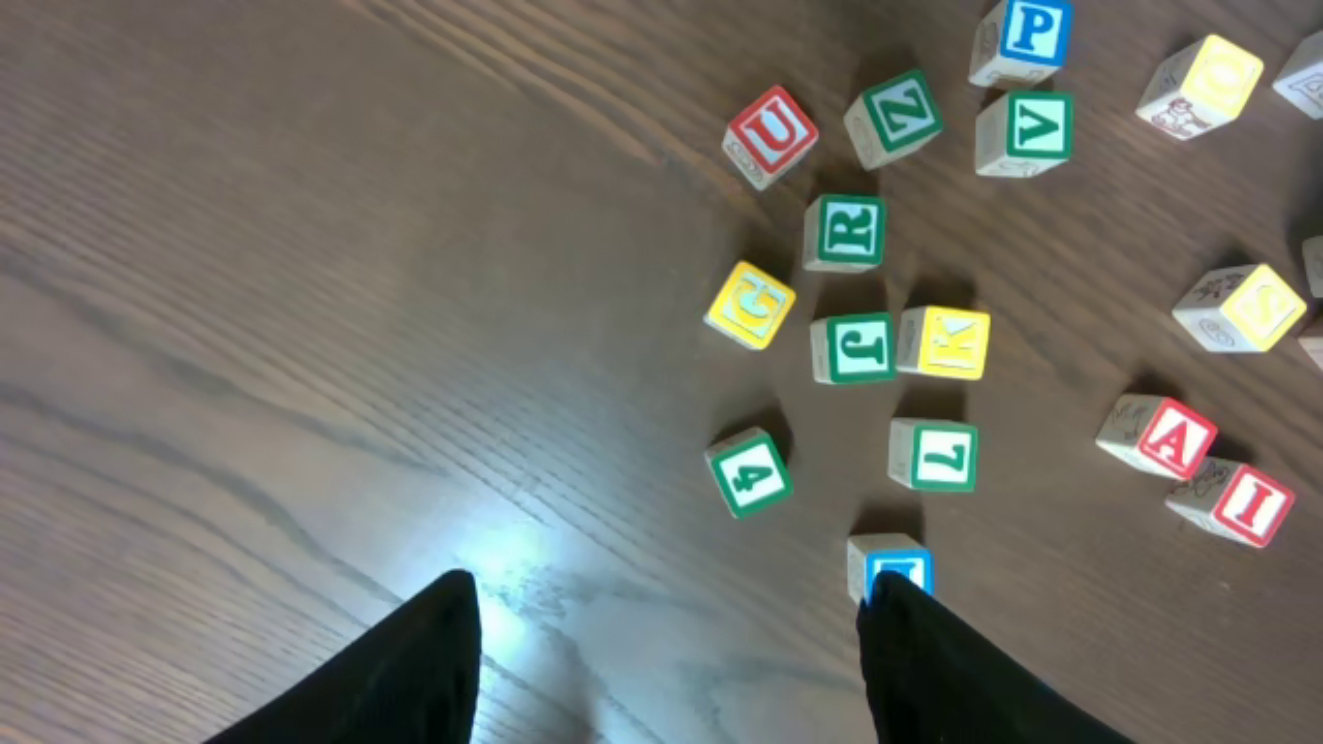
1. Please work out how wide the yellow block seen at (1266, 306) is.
The yellow block seen at (1266, 306) has a width of 3.1 cm.
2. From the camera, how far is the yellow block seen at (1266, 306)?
From the lens, the yellow block seen at (1266, 306) is about 30.3 cm away.
